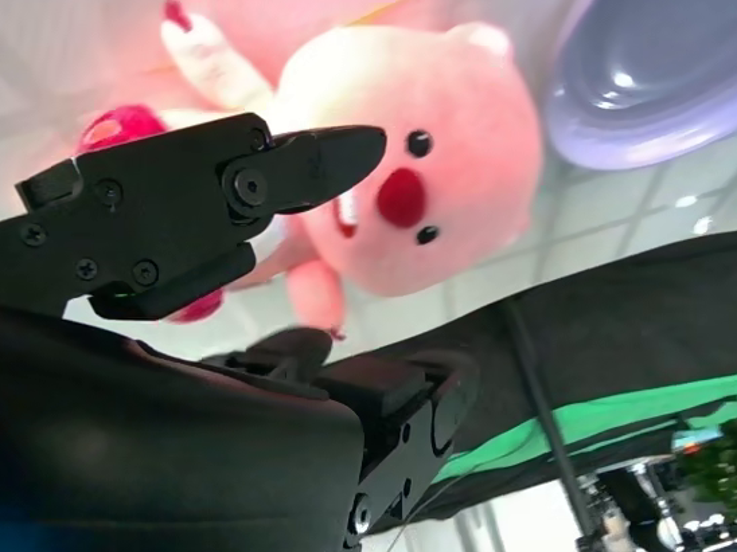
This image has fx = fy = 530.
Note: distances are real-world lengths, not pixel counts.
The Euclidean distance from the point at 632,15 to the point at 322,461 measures 0.29 m.
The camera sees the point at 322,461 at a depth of 0.08 m.
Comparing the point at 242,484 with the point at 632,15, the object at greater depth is the point at 632,15.
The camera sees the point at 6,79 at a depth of 0.21 m.
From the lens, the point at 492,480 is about 1.01 m away.
